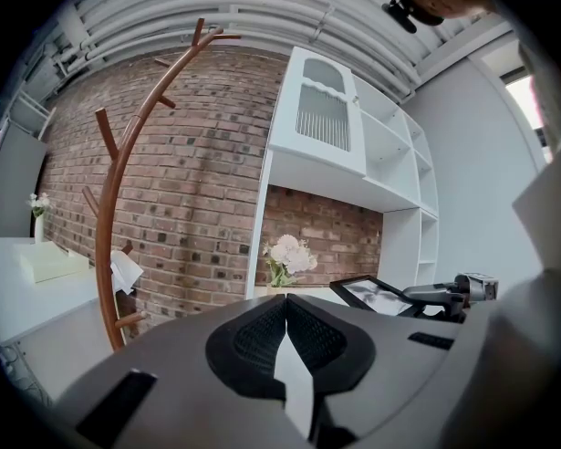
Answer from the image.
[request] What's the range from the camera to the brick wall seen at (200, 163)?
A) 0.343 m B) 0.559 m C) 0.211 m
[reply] B
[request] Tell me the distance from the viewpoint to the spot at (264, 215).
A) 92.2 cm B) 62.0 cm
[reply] B
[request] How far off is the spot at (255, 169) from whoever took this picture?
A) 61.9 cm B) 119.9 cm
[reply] A
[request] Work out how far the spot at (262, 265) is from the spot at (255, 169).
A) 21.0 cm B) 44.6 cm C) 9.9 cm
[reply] B
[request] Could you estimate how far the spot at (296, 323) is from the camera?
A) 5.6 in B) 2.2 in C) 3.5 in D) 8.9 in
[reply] C
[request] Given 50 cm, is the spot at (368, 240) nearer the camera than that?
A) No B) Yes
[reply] A
